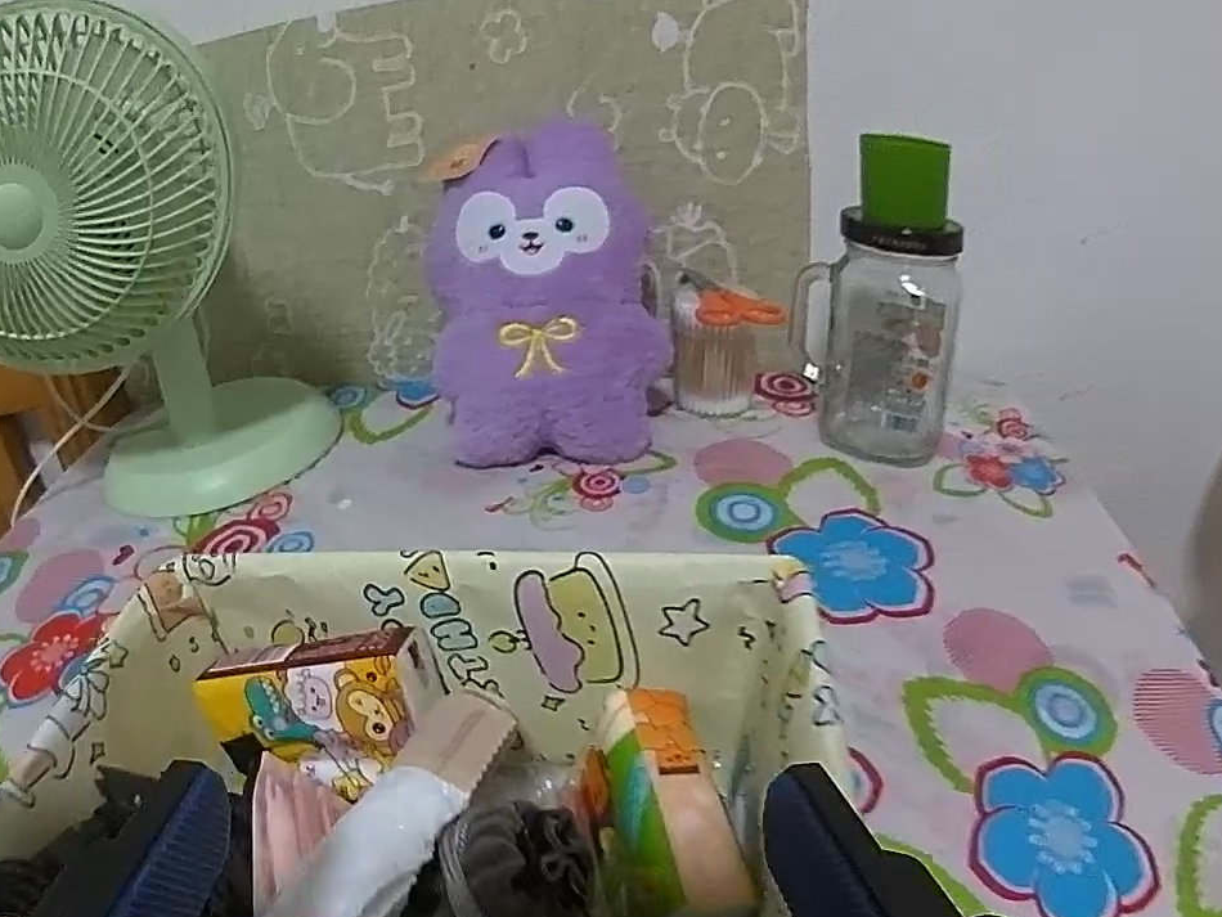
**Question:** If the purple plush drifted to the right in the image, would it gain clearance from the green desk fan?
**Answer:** yes

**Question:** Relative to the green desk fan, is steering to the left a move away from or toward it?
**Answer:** toward

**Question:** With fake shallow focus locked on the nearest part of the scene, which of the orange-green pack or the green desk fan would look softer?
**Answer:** the green desk fan

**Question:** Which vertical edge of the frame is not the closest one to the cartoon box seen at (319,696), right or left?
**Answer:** right

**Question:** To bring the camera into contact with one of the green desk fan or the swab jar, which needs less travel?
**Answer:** the green desk fan

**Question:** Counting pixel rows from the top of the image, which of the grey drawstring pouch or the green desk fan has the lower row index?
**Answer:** the green desk fan

